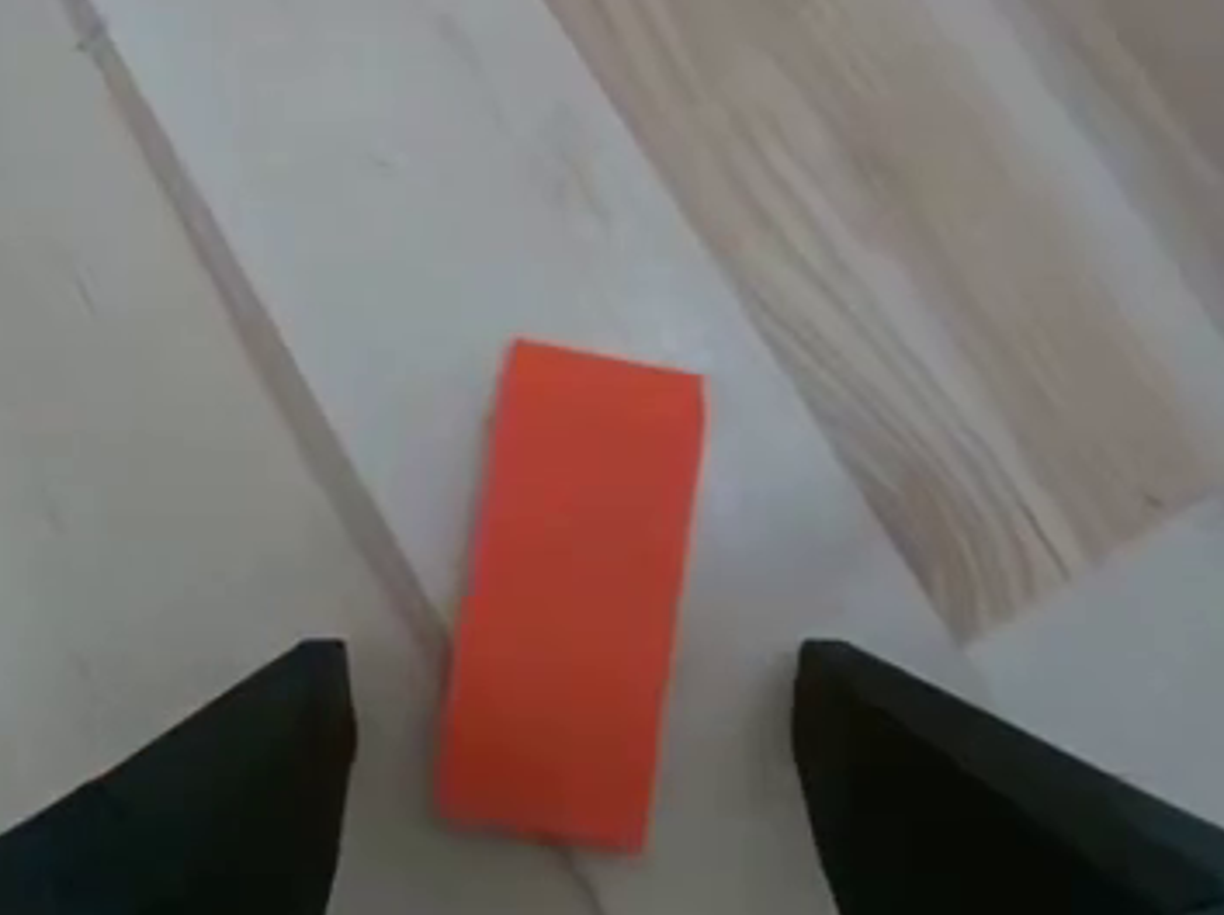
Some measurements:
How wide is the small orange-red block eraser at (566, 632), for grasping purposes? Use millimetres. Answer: 19mm
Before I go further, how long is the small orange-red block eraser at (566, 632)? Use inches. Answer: 1.7in
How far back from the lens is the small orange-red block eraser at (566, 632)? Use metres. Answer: 0.102m
